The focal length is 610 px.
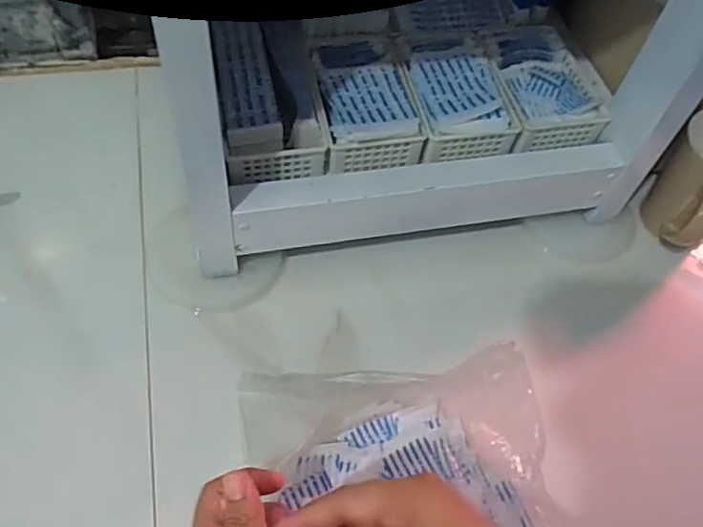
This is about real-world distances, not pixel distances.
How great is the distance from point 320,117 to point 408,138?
6.8cm

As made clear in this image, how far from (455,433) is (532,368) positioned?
0.087 m

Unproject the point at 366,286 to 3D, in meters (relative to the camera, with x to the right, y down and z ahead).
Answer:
(0.012, 0.019, 0.496)

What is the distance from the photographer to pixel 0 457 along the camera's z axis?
15.78 inches

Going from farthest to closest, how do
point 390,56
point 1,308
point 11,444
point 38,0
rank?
point 38,0 → point 390,56 → point 1,308 → point 11,444

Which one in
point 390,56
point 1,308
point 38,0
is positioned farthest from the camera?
point 38,0

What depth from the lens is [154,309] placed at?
470 millimetres

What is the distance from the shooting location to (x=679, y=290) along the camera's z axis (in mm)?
525

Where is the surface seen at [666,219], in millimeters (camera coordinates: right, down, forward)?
(272, -38, 531)

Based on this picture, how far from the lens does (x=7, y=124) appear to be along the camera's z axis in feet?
1.850

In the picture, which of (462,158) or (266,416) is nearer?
(266,416)

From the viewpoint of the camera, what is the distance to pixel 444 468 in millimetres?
412

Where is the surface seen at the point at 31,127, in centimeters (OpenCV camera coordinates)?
(-29.4, -12.5, 56.4)

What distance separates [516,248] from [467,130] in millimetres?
116

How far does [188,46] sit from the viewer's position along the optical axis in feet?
1.043

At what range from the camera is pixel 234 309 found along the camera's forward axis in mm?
471

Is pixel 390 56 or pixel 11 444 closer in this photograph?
pixel 11 444

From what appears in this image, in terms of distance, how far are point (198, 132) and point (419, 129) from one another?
0.590 feet

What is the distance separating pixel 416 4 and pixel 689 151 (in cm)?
26.3

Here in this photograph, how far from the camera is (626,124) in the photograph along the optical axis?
1.542 ft

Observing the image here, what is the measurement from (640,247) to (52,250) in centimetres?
50.1

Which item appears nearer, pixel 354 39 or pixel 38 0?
pixel 354 39

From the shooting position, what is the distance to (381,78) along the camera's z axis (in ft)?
1.608
